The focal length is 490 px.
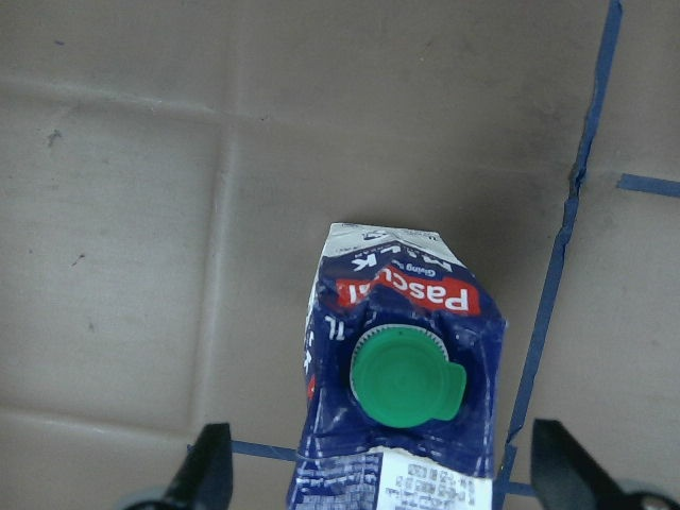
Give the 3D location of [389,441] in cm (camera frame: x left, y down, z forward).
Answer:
(-1.6, 6.2, 16.5)

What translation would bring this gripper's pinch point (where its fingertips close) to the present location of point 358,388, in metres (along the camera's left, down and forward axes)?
(0.007, -0.015, -0.003)

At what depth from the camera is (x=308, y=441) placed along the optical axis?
16.0cm

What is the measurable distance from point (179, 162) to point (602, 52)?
0.949 feet

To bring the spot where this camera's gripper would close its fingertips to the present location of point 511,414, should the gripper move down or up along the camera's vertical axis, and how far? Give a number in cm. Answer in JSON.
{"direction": "down", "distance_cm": 6.1}

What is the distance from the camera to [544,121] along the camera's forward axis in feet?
1.077

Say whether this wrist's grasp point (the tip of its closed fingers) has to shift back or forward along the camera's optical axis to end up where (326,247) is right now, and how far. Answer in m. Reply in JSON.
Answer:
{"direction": "forward", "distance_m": 0.098}

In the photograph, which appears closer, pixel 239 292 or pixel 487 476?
pixel 487 476

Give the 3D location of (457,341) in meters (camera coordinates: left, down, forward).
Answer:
(-0.038, 0.028, 0.162)

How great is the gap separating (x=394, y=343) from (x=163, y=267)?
24.2cm

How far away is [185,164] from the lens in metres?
0.337

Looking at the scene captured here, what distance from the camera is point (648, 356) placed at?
0.357 m

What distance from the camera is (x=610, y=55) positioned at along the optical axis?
32.0cm

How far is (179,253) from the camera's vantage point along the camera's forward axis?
1.143 feet

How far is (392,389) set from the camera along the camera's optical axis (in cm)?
15.6

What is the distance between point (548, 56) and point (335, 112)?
14.3cm

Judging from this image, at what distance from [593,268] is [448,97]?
156 millimetres

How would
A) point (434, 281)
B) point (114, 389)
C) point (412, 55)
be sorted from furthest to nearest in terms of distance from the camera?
point (114, 389)
point (412, 55)
point (434, 281)

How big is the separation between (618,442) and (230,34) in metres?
0.403

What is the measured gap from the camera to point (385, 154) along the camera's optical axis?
1.095 feet

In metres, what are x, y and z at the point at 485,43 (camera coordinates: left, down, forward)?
(-0.092, -0.137, 0.320)

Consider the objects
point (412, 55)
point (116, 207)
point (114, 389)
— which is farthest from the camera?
point (114, 389)

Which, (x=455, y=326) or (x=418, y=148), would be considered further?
(x=418, y=148)

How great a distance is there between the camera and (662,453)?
0.371 m

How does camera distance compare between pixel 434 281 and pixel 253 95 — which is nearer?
pixel 434 281

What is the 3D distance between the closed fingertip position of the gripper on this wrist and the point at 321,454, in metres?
0.020

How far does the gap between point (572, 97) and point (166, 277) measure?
0.303 metres
